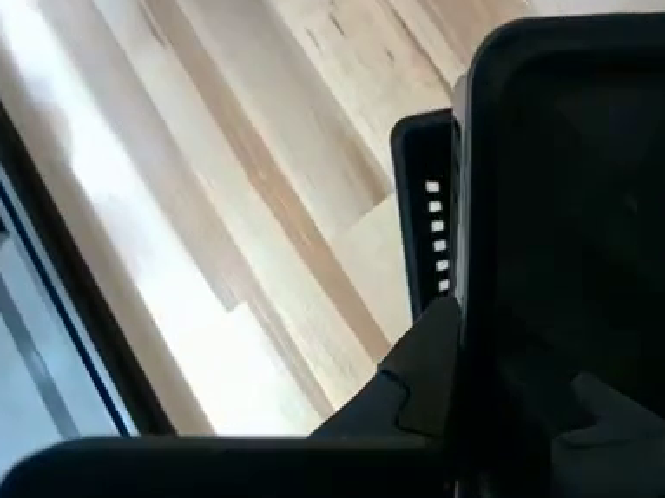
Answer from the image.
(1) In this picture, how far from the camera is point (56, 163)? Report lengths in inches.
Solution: 14.5 inches
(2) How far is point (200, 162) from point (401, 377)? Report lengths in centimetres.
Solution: 25.9 centimetres
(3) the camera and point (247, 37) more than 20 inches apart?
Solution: No
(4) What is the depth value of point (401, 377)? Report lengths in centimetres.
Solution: 7.1 centimetres
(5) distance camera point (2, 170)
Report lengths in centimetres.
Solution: 36.7 centimetres
